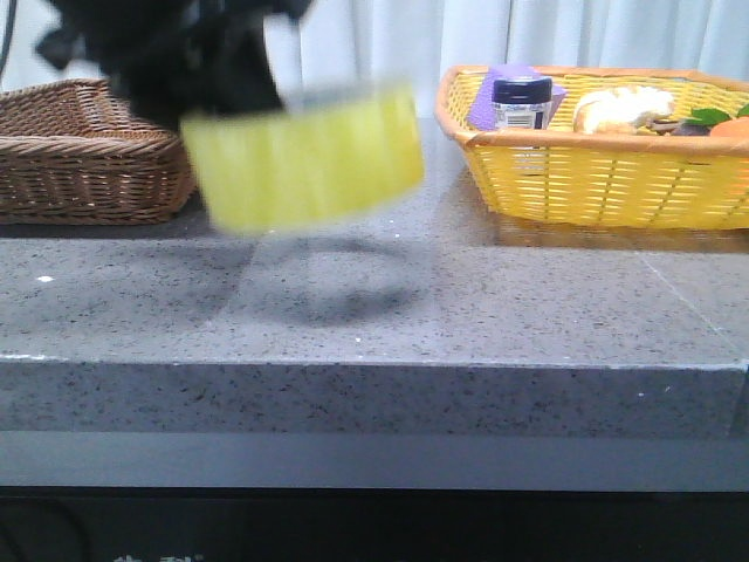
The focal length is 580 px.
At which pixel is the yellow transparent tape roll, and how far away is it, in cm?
(282, 170), 23.2 cm
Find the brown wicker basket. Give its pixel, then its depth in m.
(73, 152), 0.348 m
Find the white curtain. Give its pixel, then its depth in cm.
(324, 45), 79.4 cm
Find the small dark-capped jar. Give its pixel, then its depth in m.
(523, 103), 0.470 m
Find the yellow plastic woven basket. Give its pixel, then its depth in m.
(567, 176), 0.347 m
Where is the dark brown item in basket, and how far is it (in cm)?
(682, 129), 53.1 cm
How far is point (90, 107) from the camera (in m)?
0.65
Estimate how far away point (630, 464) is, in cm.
29.5
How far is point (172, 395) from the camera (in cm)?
25.9
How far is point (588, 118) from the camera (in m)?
0.58
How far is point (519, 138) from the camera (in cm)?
32.7
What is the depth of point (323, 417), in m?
0.26
